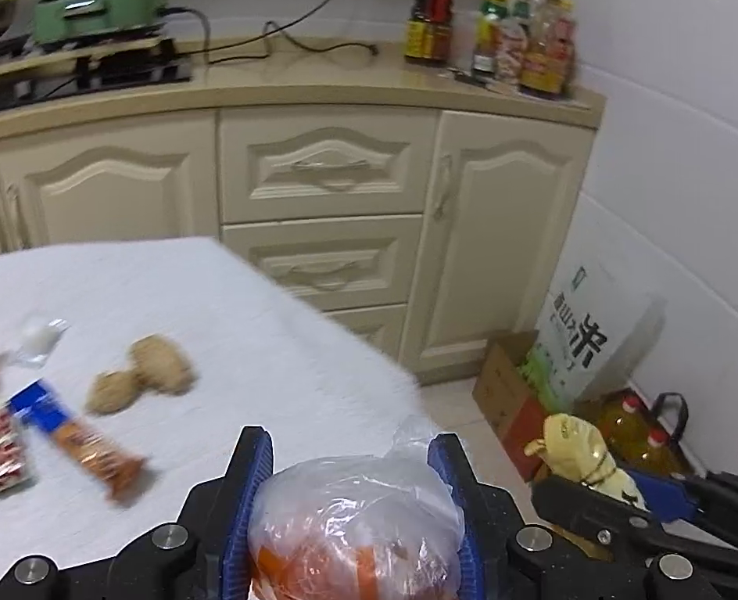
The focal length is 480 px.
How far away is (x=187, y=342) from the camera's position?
365 millimetres

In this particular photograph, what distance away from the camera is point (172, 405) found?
309 mm

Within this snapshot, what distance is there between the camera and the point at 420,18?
1142 mm

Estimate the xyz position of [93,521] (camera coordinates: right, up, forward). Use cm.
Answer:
(-15.6, -12.6, 22.9)

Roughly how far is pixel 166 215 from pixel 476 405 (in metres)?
0.921

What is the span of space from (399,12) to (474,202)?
0.680m

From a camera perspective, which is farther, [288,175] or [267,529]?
[288,175]

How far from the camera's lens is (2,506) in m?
0.221

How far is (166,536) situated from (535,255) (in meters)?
1.239

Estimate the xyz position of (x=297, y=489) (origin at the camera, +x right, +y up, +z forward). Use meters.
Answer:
(-0.015, -0.040, 0.100)

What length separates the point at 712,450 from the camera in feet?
2.524

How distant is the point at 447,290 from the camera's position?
119.2 cm

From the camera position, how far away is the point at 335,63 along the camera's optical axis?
1.065m

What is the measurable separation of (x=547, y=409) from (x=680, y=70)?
2.603 ft

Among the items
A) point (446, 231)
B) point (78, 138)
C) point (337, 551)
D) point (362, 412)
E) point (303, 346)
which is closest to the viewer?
point (337, 551)

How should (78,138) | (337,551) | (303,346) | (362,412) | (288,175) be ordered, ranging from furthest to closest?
(288,175) > (78,138) > (303,346) > (362,412) > (337,551)

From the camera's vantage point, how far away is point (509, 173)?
104.1 cm

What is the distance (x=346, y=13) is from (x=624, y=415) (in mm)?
1258

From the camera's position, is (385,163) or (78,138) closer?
(78,138)

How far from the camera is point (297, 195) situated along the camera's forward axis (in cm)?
93.0

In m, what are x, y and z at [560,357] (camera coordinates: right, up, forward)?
(0.428, -0.125, 1.040)

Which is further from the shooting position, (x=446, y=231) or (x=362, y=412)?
(x=446, y=231)

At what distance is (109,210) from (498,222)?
83.7 centimetres
